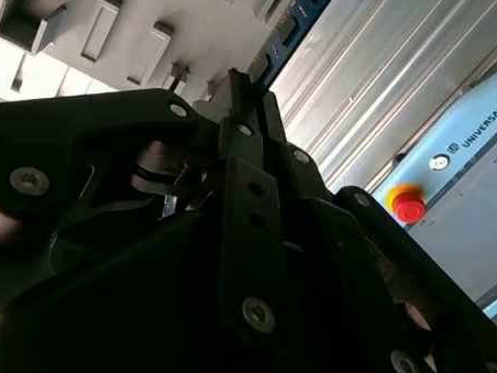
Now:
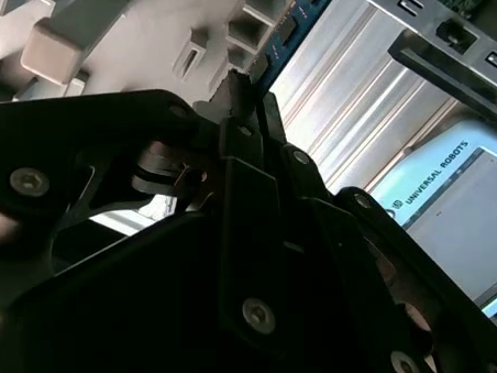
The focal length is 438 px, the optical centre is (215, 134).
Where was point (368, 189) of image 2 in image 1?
[417, 138]
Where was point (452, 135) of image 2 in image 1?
out of view
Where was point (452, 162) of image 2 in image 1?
out of view
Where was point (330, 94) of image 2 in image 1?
[383, 25]
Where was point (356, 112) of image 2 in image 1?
[410, 47]
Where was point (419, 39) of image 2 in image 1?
out of view
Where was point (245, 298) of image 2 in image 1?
on the gripper
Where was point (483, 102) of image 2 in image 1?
out of view
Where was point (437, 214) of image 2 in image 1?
[494, 160]
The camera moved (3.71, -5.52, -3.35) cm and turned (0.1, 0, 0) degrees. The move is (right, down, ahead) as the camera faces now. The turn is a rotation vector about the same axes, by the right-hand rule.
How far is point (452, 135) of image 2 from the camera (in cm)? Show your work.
In image 1: out of view, so can't triangulate
Estimated depth ~ 38.7 cm
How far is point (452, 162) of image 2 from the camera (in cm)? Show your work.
In image 1: out of view, so can't triangulate
Estimated depth ~ 39.9 cm
